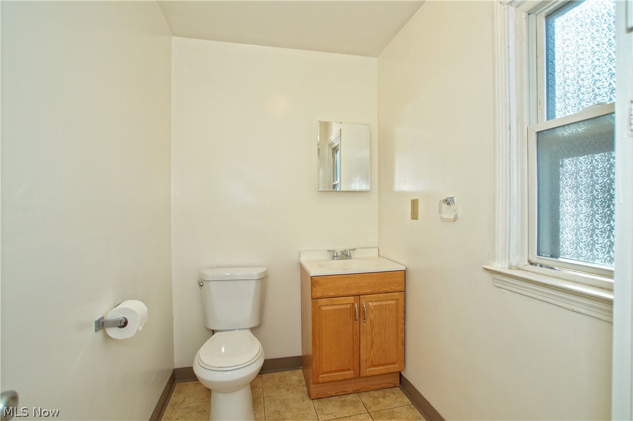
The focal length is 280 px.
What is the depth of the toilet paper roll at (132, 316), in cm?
107.9
